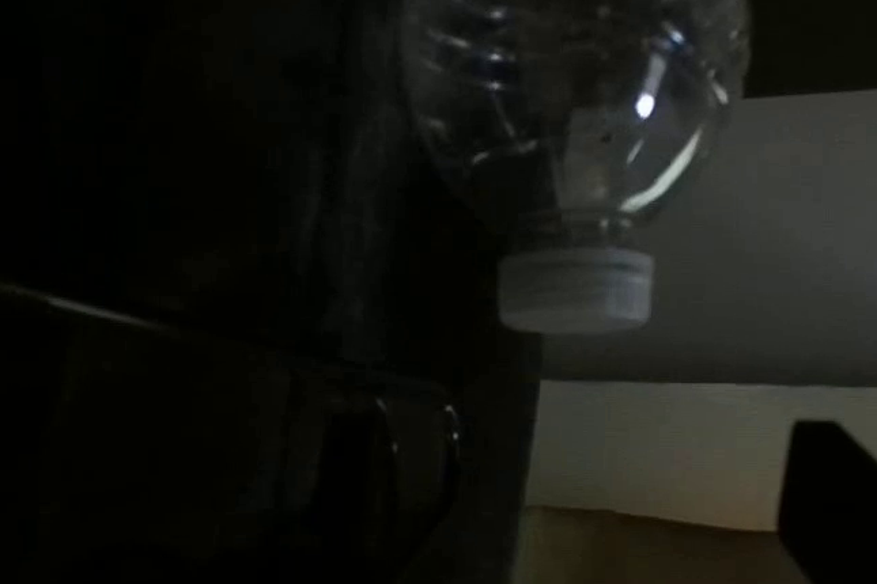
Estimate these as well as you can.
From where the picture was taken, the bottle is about 16 cm away.
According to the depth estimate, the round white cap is 17 cm from the camera.
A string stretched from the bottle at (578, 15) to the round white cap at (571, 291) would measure 5 cm.
